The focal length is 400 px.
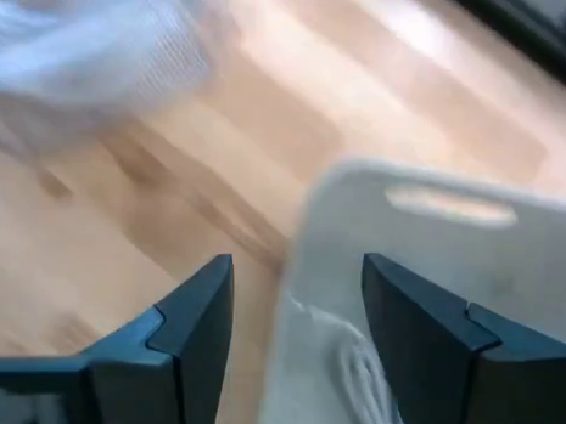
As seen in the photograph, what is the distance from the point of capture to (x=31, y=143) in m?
0.21

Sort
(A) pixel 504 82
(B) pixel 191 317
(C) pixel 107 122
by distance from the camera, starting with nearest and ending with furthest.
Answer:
(B) pixel 191 317, (C) pixel 107 122, (A) pixel 504 82

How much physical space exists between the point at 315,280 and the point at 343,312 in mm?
24

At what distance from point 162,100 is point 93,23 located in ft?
0.17

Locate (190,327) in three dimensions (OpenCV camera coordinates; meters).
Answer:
(-0.015, 0.019, 0.065)

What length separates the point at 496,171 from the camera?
255 mm

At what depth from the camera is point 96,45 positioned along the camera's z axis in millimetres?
234

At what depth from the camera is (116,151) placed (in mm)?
220

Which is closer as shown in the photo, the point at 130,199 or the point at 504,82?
the point at 130,199

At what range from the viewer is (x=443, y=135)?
0.26 metres

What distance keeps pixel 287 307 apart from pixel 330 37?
0.581 feet

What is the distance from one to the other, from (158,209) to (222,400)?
105 millimetres

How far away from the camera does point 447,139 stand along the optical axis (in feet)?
0.84

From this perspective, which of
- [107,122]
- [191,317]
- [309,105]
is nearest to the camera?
[191,317]

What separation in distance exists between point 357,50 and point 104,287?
8.36 inches

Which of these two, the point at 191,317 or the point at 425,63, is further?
the point at 425,63

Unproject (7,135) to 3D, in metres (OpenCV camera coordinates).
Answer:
(-0.153, -0.043, 0.213)

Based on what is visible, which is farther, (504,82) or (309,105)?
(504,82)

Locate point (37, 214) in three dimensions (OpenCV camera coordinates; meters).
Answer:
(-0.131, 0.001, 0.205)

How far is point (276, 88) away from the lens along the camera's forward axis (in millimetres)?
246

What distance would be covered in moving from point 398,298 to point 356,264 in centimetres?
14.0

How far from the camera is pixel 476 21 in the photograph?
28.3 centimetres

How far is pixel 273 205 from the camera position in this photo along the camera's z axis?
0.23 metres
